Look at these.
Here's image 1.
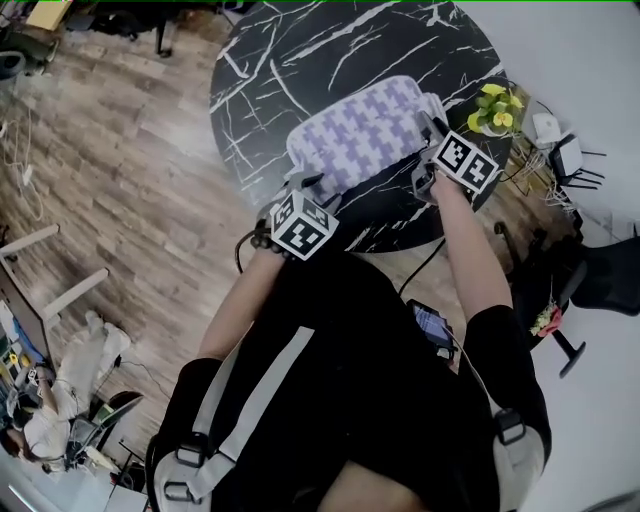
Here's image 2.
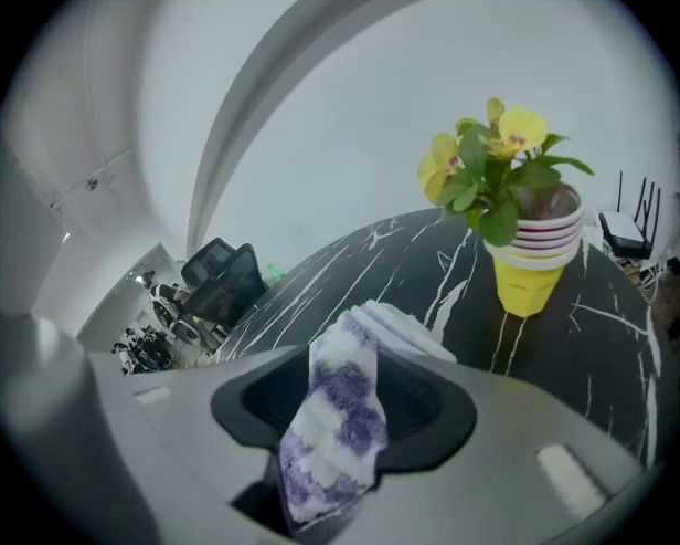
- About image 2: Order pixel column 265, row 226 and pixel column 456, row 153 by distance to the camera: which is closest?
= pixel column 456, row 153
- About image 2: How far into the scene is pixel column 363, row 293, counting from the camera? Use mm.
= 269
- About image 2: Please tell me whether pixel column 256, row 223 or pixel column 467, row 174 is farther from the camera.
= pixel column 256, row 223
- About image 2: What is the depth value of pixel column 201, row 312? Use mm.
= 668
